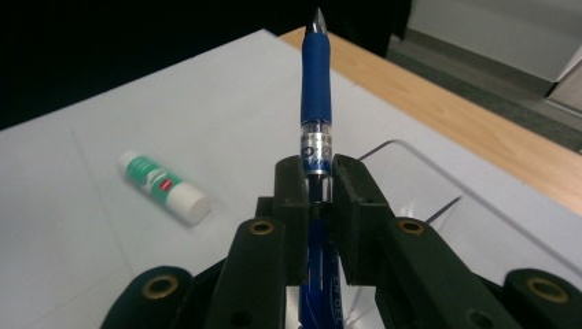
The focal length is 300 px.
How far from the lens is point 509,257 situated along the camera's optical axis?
0.22 m

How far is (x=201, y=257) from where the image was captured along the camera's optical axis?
228mm

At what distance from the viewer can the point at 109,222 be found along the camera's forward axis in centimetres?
25.2

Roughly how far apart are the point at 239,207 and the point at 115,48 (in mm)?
519

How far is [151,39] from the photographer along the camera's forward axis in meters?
0.65

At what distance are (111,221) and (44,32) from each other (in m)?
0.43

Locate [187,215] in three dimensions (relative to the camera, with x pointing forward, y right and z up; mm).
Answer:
(235, -81, -41)

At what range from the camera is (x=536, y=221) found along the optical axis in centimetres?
23.4

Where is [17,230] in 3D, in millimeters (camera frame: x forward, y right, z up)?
(251, -231, -57)

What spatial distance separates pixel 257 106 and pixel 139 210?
0.17 meters

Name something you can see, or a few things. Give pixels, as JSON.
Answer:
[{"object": "clear plastic container", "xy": [439, 206]}, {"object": "blue pen", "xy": [316, 82]}]

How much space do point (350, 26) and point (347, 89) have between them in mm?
1119

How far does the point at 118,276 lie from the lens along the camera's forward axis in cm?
22.1

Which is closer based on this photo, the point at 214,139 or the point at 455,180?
the point at 455,180

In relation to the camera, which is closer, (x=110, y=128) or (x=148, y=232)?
(x=148, y=232)

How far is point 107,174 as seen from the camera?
0.29m

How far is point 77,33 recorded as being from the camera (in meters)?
0.52

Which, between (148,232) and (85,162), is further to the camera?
(85,162)
